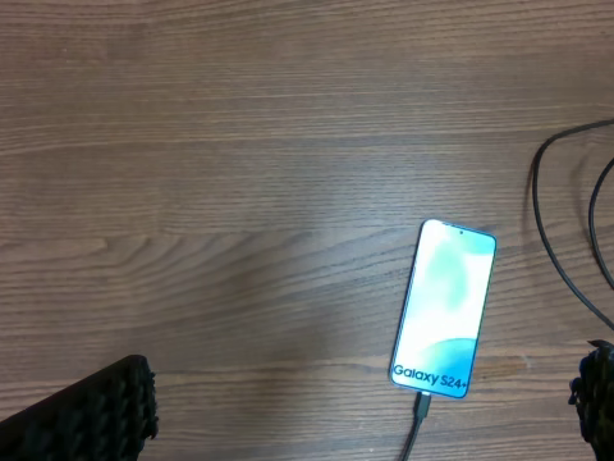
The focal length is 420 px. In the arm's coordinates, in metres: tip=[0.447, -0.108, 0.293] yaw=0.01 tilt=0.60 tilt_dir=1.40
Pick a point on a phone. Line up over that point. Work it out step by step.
Phone: at (436, 341)
Spot straight below the gripper: (314, 308)
Gap right in the image ≈ 0.115 m
Gap up in the image ≈ -0.029 m
Image right, in the arm's axes = (cos(yaw), sin(yaw)) = (cos(0.01), sin(0.01)) = (1.000, 0.010)
Image up, in the arm's axes = (-sin(yaw), cos(yaw)) = (-0.010, 1.000)
Move = gap right × image right + gap up × image up = 0.115 × (1.000, 0.010) + (-0.029) × (-0.010, 1.000) = (0.115, -0.028) m
New position = tip + move = (0.447, -0.108) + (0.115, -0.028) = (0.562, -0.136) m
Length of the move = √(0.115² + (-0.028)²) = 0.118 m
Already lined up (within 0.02 m)? 0.118 ≥ 0.02, so no
